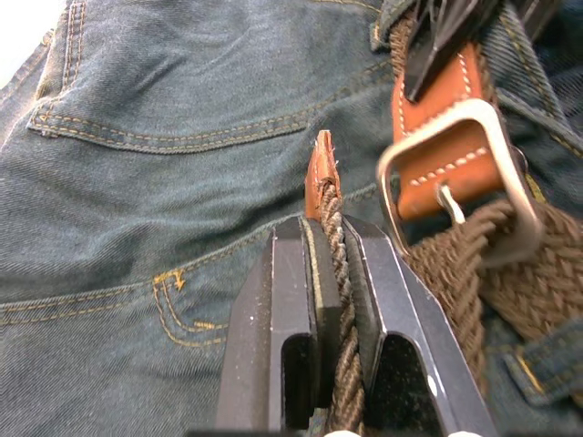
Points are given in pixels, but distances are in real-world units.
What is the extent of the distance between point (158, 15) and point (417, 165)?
194 millimetres

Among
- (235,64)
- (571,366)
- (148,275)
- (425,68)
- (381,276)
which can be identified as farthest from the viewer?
(235,64)

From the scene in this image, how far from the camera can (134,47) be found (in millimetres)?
209

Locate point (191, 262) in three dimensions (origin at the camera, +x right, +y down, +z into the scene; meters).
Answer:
(-0.043, 0.021, 0.160)

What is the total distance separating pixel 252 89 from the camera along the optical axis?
0.654ft

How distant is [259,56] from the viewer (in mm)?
207

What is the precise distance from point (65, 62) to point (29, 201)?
0.090 meters

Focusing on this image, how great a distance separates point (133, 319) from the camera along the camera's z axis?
0.521ft

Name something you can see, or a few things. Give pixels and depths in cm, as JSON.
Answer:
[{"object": "braided belt", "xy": [339, 274], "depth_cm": 6.9}, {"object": "buckle", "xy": [455, 177], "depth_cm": 10.3}]

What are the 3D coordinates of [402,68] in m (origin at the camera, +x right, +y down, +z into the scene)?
(0.043, -0.057, 0.137)

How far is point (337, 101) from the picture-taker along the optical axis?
0.169m

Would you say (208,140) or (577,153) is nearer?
(577,153)

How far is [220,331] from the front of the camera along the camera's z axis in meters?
0.143

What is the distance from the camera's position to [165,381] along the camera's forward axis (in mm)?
145

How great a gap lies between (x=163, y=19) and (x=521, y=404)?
0.845ft

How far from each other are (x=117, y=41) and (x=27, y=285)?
14.1 cm

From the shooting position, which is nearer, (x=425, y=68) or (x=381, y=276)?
(x=381, y=276)

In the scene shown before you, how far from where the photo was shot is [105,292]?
16.3 centimetres
